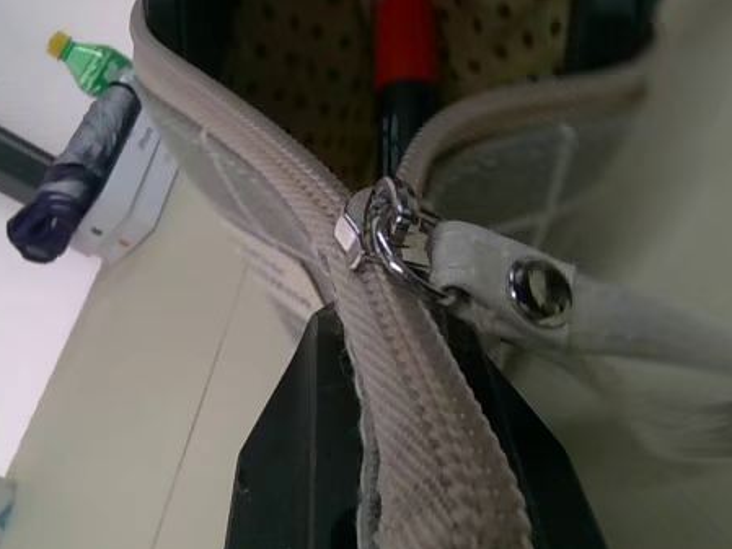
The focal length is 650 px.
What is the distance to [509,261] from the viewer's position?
73 mm

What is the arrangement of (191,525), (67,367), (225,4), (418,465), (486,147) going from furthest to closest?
1. (67,367)
2. (191,525)
3. (225,4)
4. (486,147)
5. (418,465)

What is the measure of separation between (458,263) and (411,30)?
10.0 centimetres

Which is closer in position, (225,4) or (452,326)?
(452,326)

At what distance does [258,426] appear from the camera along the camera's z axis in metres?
0.069

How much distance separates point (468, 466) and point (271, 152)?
1.92 inches

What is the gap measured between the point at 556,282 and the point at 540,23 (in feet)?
0.283

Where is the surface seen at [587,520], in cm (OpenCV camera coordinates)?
(2.0, 2.3, 6.2)

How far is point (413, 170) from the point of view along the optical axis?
0.081 metres

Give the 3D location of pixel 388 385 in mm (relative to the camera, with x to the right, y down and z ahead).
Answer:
(2, 10, 61)

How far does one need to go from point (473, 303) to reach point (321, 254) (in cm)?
1.7

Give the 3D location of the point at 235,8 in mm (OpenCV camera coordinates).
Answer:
(-29, -60, 141)

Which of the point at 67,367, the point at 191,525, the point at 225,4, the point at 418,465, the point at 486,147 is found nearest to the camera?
the point at 418,465

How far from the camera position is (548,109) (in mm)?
100

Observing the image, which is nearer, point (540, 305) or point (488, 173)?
point (540, 305)

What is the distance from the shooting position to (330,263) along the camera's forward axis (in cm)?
7.1

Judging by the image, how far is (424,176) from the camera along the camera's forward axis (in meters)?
0.081

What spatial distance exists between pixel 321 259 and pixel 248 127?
30mm

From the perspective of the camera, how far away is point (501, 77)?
0.149m

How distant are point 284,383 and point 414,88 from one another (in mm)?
98

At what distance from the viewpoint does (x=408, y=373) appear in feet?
0.200

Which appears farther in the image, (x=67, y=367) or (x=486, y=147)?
(x=67, y=367)

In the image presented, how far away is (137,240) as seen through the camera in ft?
1.844
